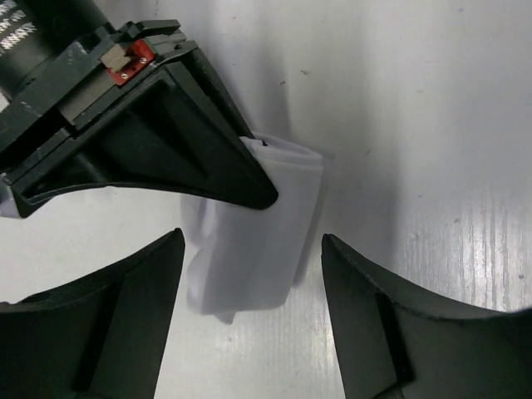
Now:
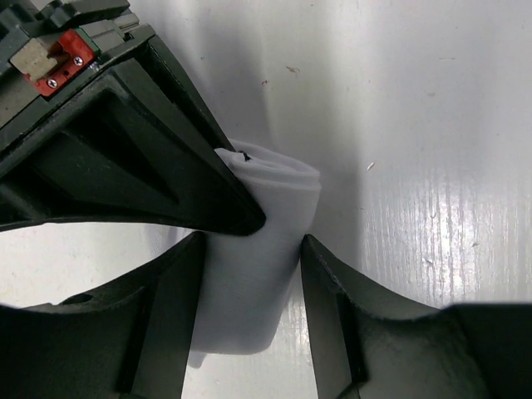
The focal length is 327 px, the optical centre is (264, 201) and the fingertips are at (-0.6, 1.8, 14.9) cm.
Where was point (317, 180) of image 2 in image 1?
[320, 162]
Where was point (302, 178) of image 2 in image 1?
[307, 160]
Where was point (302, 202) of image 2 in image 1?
[309, 180]
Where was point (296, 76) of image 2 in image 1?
[308, 78]
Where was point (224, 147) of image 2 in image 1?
[246, 136]
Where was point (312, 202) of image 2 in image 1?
[316, 180]
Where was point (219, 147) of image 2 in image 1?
[243, 135]
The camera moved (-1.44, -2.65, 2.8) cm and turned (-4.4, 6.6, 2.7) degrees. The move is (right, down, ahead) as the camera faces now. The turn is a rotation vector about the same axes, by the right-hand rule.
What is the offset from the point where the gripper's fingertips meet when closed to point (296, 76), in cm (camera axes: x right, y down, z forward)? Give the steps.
Match in image 1: (308, 78)
Lens distortion: small
With the camera's turn undone = (308, 78) rotated by (4.4, -6.6, -2.7) degrees = (264, 48)
Disparity in x = 264 − 296 = -32 px
Pixels from centre = 264 − 264 = 0 px
Depth = (focal length × move right − pixels from centre × move ahead) ÷ disparity = (327 × (-1.44) − 0 × 2.8) ÷ (-32) = (-470.88 − 0) ÷ (-32) = -470.88 ÷ (-32) = 14.7 cm
Right of the camera = (x − centre x) × depth ÷ focal length = (296 − 264) × 14.7 ÷ 327 = 1.4 cm
Down from the camera = (y − centre y) × depth ÷ focal length = (76 − 201) × 14.7 ÷ 327 = -5.6 cm
From the fingertips = (right, down, depth) − fingertips = (1.4, -5.6, 14.7) − (-0.6, 1.8, 14.9) = (2.0, -7.4, -0.2) cm
If I closed now, would that point be between the fingertips? no
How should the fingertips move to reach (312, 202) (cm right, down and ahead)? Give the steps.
Match in image 1: (316, 180)
Lens distortion: small
With the camera's turn undone = (316, 180) rotated by (4.4, -6.6, -2.7) degrees = (277, 153)
Disparity in y = 153 − 202 = -49 px
Pixels from centre = 153 − 201 = -48 px
Depth = (focal length × move down − pixels from centre × move ahead) ÷ disparity = (327 × (-2.65) − (-48) × 2.8) ÷ (-49) = (-866.55 − (-134.4)) ÷ (-49) = -732.15 ÷ (-49) = 14.9 cm
Right of the camera = (x − centre x) × depth ÷ focal length = (312 − 264) × 14.9 ÷ 327 = 2.2 cm
Down from the camera = (y − centre y) × depth ÷ focal length = (202 − 201) × 14.9 ÷ 327 = 0.0 cm
From the fingertips = (right, down, depth) − fingertips = (2.2, 0.0, 14.9) − (-0.6, 1.8, 14.9) = (2.8, -1.8, 0.0) cm
If I closed now, would that point be between the fingertips? maybe
